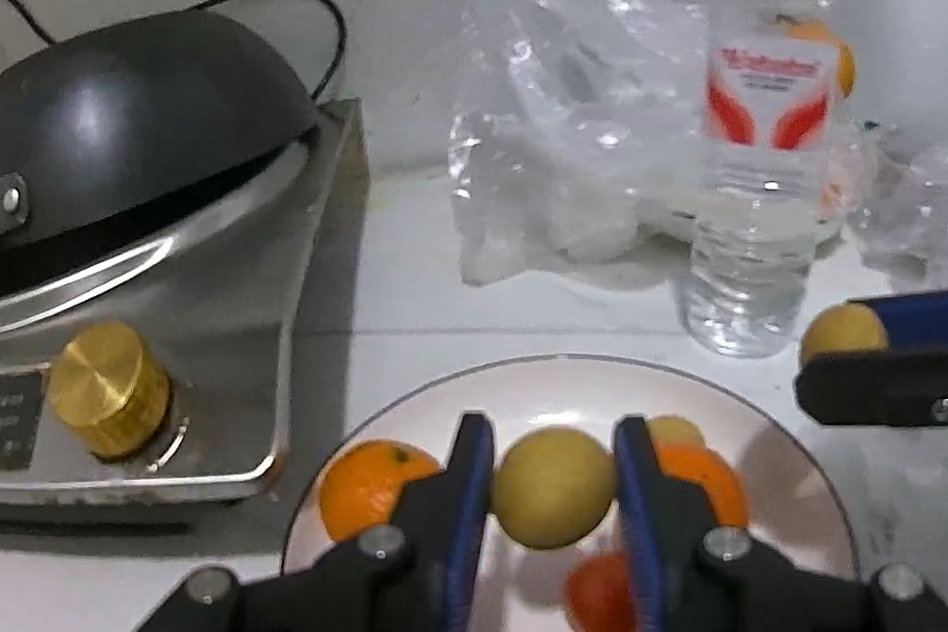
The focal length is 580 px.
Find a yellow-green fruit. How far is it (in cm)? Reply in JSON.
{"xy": [555, 482], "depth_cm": 10.3}
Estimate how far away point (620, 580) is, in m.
0.143
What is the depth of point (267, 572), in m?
0.178
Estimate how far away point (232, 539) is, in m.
0.188
